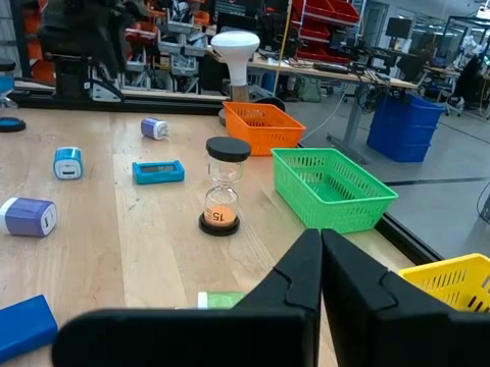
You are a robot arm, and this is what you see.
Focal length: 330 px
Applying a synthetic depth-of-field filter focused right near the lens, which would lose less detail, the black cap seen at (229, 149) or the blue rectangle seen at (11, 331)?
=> the blue rectangle
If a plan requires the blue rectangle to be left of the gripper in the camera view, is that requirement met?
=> yes
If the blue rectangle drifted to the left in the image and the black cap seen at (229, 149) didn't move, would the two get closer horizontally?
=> no
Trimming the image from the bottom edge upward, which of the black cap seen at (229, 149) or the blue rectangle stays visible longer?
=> the black cap
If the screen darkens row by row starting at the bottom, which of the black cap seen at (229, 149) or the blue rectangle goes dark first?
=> the blue rectangle
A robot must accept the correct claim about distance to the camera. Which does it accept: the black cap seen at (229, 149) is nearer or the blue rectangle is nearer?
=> the blue rectangle is nearer
